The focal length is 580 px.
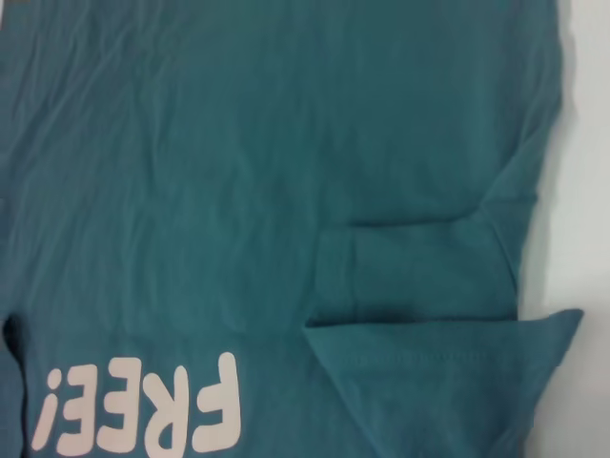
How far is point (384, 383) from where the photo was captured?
0.25m

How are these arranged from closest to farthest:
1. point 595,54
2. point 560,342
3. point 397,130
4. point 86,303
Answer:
point 560,342, point 595,54, point 397,130, point 86,303

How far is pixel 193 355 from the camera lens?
324 mm

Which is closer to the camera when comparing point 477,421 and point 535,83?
point 477,421

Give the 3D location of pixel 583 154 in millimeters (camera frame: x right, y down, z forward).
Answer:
(110, -31, 236)

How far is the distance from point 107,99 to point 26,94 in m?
0.13

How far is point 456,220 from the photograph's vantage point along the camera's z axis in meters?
0.25

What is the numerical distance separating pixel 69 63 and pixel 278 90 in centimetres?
25.3

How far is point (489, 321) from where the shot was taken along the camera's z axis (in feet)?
0.77

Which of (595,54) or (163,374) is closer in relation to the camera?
(595,54)

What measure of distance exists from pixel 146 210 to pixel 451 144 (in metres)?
0.21

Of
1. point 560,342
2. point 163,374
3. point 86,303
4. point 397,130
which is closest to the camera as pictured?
point 560,342

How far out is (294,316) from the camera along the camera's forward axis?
291 millimetres

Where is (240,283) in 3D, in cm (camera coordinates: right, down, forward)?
(-3.9, 2.9, 31.8)

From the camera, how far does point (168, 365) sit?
33.2 cm

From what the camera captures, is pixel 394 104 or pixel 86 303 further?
pixel 86 303

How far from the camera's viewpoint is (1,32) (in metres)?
0.61

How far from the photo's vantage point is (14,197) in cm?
48.6

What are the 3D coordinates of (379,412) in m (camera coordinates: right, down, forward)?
(0.029, 0.076, 0.244)

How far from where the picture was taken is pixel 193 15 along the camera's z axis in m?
0.42

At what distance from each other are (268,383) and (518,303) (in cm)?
12.7

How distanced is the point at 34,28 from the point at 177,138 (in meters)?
0.29

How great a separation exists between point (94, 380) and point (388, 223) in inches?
8.50
